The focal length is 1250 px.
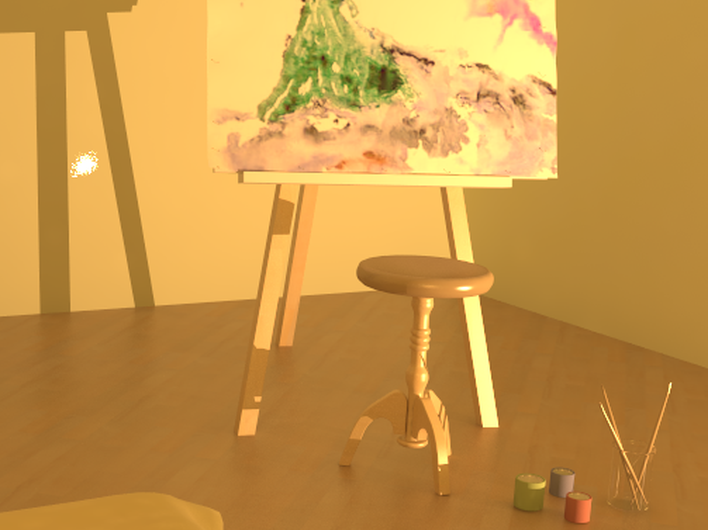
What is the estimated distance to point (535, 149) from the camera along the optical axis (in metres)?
3.71

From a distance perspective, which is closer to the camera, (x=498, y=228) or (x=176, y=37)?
(x=176, y=37)

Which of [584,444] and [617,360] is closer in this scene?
[584,444]

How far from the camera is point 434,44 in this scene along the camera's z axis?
11.9 ft

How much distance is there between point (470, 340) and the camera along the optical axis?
372cm

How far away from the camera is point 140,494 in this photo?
1.86m

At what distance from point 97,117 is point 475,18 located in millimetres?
1741

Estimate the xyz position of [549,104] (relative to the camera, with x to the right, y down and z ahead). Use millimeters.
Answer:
(574, -472, 3732)

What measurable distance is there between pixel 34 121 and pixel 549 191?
6.98ft

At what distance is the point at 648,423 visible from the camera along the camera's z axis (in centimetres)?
388

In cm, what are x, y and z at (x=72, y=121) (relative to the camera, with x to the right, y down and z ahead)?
(-108, -55, 472)

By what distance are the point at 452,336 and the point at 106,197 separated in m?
1.46

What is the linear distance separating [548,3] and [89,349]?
192 centimetres

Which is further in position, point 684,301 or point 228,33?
point 684,301

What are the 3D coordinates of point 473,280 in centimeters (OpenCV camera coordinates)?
(29, 4, 309)

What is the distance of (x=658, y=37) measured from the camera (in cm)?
475

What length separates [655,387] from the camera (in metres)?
4.31

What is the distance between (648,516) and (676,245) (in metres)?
1.82

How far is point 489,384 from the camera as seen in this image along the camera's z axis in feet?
12.2

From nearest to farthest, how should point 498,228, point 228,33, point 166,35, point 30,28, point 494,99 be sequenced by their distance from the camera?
point 228,33, point 494,99, point 30,28, point 166,35, point 498,228

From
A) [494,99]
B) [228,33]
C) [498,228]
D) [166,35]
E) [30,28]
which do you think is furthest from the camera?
[498,228]

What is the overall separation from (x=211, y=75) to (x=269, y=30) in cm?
21

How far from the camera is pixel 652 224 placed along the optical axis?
4.81 meters
